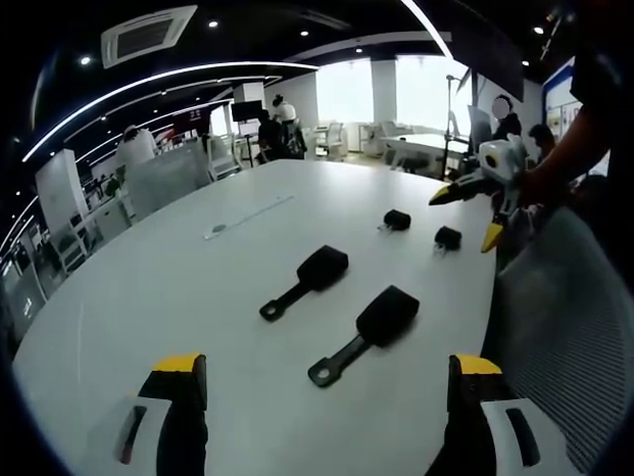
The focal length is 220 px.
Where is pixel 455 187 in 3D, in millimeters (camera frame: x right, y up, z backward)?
(227, 87, -297)

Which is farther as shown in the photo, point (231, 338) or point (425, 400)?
point (231, 338)

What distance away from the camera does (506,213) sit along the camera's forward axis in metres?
0.234

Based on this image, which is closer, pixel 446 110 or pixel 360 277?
pixel 360 277

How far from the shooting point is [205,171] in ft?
3.347

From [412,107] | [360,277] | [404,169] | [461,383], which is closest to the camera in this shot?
[461,383]

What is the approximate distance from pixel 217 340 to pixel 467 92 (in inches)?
153.20

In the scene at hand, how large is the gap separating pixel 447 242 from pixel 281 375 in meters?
0.371

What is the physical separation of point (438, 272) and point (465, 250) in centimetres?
10.2

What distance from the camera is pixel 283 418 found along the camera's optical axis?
160 millimetres

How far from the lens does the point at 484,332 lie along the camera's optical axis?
0.205 metres

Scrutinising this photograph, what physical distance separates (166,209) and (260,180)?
16.81 inches

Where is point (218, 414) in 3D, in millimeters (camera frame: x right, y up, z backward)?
(-111, -190, -160)

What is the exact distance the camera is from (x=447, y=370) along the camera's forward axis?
0.584 feet

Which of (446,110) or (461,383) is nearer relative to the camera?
(461,383)

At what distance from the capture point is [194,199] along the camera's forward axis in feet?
2.585

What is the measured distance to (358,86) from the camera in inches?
151.57

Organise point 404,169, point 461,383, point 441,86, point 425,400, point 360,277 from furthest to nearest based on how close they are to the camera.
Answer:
1. point 441,86
2. point 404,169
3. point 360,277
4. point 425,400
5. point 461,383

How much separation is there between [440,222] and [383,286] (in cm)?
26.4

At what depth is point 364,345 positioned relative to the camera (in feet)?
0.744

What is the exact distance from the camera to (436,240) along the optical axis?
38.4 centimetres

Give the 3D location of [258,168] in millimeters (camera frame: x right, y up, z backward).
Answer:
(-304, 367, -1062)

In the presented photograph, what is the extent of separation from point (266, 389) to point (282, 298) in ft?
0.433
